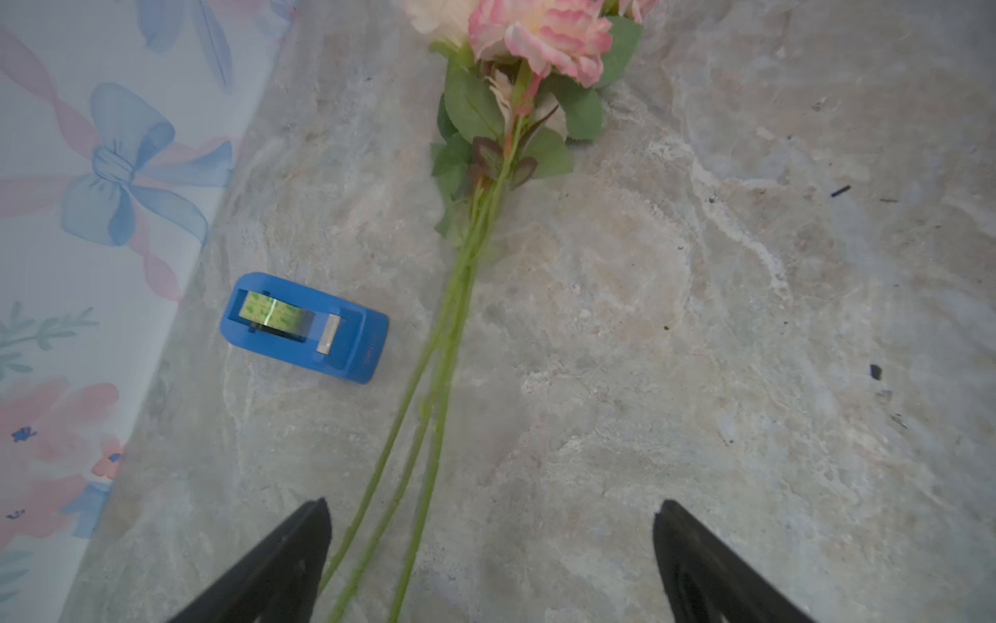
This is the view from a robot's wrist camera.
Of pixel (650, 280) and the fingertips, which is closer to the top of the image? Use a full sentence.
Pixel (650, 280) is nearer the top of the image than the fingertips.
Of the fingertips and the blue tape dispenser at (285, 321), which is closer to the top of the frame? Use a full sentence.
The blue tape dispenser at (285, 321) is closer to the top edge than the fingertips.
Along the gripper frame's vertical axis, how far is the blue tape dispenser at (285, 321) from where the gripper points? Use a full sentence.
The gripper's vertical error to the blue tape dispenser at (285, 321), expressed in its own frame, is 2.5 centimeters down.
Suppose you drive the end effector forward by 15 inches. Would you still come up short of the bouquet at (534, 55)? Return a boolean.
False
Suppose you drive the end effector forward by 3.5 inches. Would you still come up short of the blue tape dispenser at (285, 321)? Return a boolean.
True
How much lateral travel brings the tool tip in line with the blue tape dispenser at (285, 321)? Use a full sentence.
The left/right displacement of the blue tape dispenser at (285, 321) relative to the tool tip is 14.5 centimeters to the left.
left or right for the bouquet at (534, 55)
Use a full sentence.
Relative to the end effector, the bouquet at (534, 55) falls on the right.
